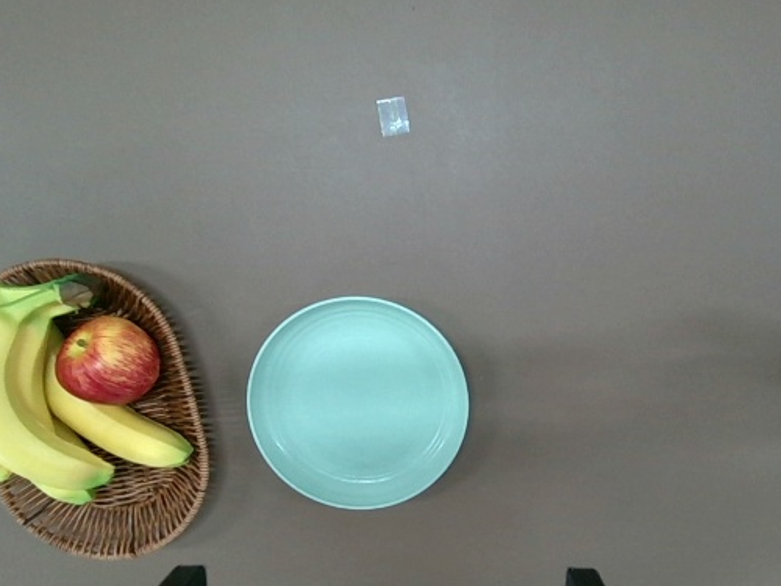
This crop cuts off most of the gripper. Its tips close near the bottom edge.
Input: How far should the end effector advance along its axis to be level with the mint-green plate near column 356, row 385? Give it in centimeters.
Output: 39.3 cm more.
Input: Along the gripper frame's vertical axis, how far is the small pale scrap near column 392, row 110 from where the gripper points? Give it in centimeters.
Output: Move 23.6 cm up.
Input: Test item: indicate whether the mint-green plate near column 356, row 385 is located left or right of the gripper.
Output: For the mint-green plate near column 356, row 385, it's left.
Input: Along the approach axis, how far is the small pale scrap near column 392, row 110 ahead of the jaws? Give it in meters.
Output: 0.369 m ahead.
